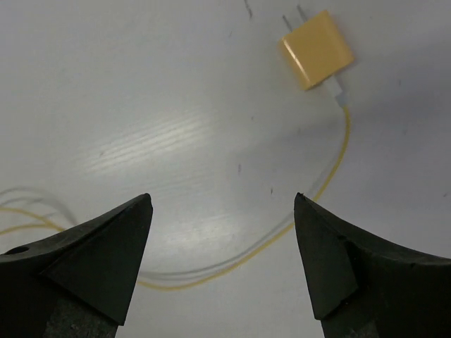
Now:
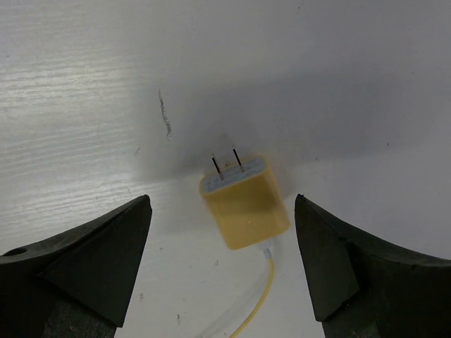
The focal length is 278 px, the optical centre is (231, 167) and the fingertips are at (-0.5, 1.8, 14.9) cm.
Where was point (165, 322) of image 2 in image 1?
[261, 197]
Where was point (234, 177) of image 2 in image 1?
[299, 26]
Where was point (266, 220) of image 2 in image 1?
[332, 53]
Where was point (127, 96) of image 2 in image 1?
out of view
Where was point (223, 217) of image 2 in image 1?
[296, 56]
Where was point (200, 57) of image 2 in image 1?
out of view
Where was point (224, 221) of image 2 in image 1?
[298, 59]
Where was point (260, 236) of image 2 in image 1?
[331, 69]
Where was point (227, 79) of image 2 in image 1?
out of view
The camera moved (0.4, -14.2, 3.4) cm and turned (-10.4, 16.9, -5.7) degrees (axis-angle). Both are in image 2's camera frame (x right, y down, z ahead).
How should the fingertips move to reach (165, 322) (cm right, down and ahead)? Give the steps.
In image 1: (261, 197)
Lens distortion: small
With the camera's turn undone = (261, 197) rotated by (10.4, -16.9, 5.7) degrees = (178, 145)
Parallax in y = 145 - 322 = -177 px
Pixels from centre = 145 - 167 = -22 px
Depth = (focal length * move down - pixels from centre * move ahead) / parallax = (278 * (-14.2) - (-22) * 3.4) / (-177) = (-3947.6 - (-74.8)) / (-177) = -3872.8 / (-177) = 21.9 cm
Right of the camera: about -5.2 cm
Down from the camera: about 12.4 cm
Offset = (right, down, depth) - fingertips = (-5.2, 12.4, 21.9) - (-0.5, 1.8, 14.9) = (-4.7, 10.6, 7.0) cm
Is that point where the fingertips would close? no
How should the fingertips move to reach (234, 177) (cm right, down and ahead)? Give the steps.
In image 1: (299, 26)
Lens distortion: small
With the camera's turn undone = (299, 26) rotated by (10.4, -16.9, 5.7) degrees = (236, -33)
Parallax in y = -33 - 177 = -210 px
Pixels from centre = -33 - 167 = -200 px
Depth = (focal length * move down - pixels from centre * move ahead) / parallax = (278 * (-14.2) - (-200) * 3.4) / (-210) = (-3947.6 - (-680)) / (-210) = -3267.6 / (-210) = 15.6 cm
Right of the camera = (x - centre x) * depth / focal length = (234 - 231) * 15.6 / 278 = 0.2 cm
Down from the camera = (y - centre y) * depth / focal length = (177 - 167) * 15.6 / 278 = 0.6 cm
Offset = (right, down, depth) - fingertips = (0.2, 0.6, 15.6) - (-0.5, 1.8, 14.9) = (0.7, -1.2, 0.7) cm
Is that point where the fingertips would close? maybe
